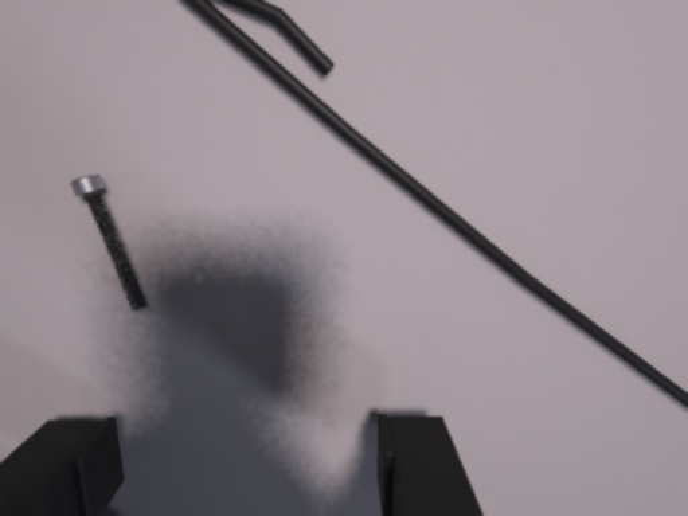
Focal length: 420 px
The distance from the camera to the bolt at pixel (110, 238) is 9.4 cm.
The spot at pixel (586, 96) appears at a camera distance of 9.6 cm.
The spot at pixel (383, 421) has a depth from the camera of 10.1 cm.
The distance between the lens and the spot at pixel (573, 397) is 11.4 cm.
The depth at the spot at pixel (333, 454) is 11.5 cm.
The real-world distance between the spot at pixel (573, 186) and the spot at pixel (573, 479) is approximately 8.5 cm.
